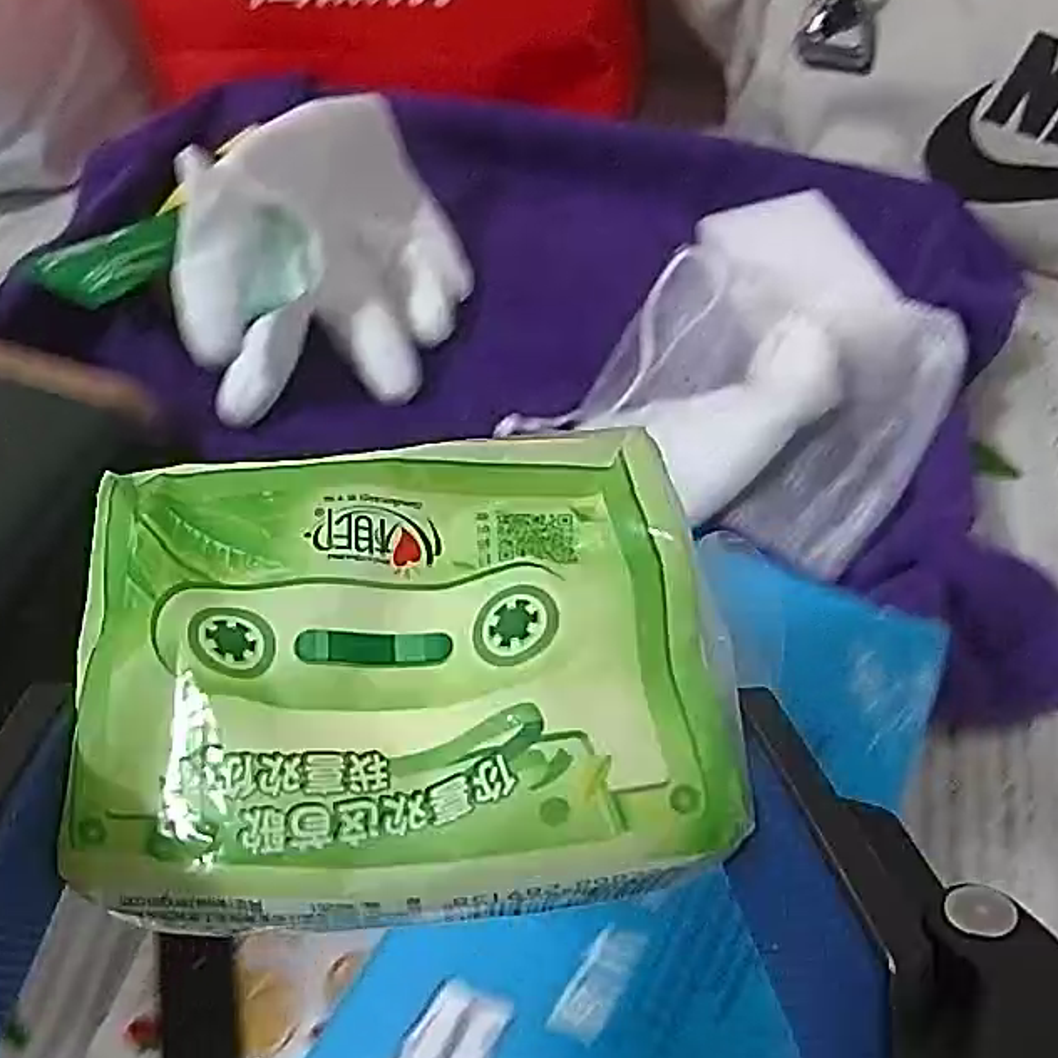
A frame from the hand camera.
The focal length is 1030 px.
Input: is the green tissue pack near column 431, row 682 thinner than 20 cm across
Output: yes
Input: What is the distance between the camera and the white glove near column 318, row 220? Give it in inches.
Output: 14.3 in
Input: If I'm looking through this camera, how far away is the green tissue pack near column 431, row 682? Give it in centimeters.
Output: 10.8 cm
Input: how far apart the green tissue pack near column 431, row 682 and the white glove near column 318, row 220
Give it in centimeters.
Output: 27.7 cm
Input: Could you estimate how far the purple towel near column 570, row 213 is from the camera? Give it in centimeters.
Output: 41.1 cm
